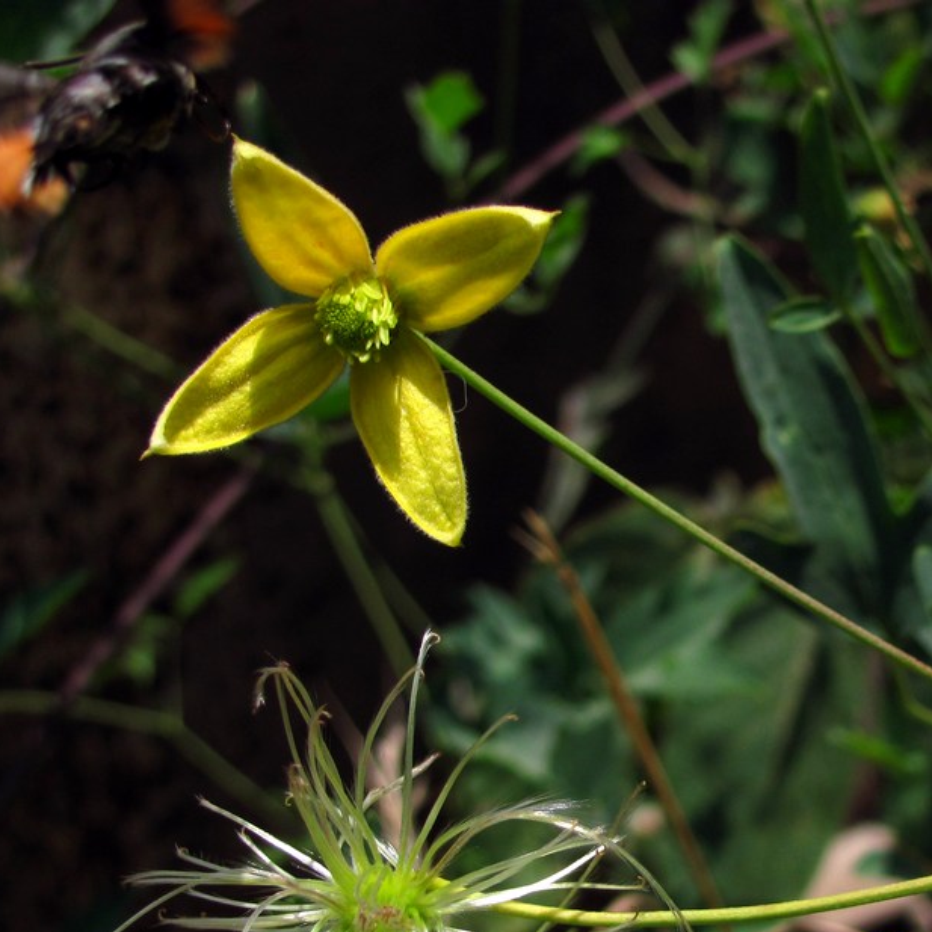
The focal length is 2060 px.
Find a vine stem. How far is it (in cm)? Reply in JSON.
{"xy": [778, 583], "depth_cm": 21.7}
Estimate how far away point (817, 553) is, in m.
0.28
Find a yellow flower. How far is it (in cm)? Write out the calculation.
Location: (354, 330)
Endpoints: (147, 452), (532, 210)
Apparent span = sqrt((532 - 147)^2 + (452 - 210)^2) = 455 px
True span ≈ 4.9 cm
Distance from the camera = focal length * true span / apparent span = 2060 * 4.9 / 455 = 22.2 cm
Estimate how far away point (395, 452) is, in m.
0.22
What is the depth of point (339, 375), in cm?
22.7
